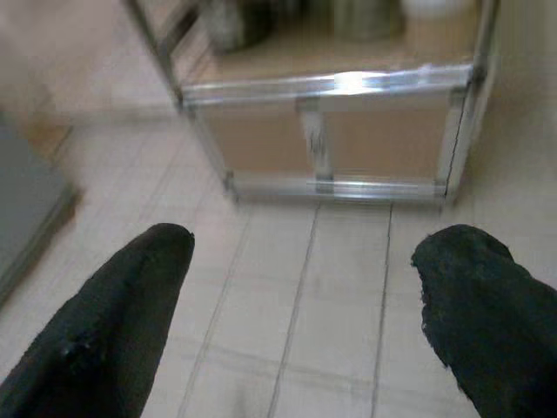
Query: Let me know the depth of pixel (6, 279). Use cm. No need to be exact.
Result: 106 cm
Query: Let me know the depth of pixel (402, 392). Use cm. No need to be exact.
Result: 64 cm
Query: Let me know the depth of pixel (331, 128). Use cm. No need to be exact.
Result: 74 cm
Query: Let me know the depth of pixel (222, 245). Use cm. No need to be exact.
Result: 95 cm
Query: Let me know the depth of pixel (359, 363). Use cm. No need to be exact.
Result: 69 cm
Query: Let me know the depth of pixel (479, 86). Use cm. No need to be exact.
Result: 57 cm
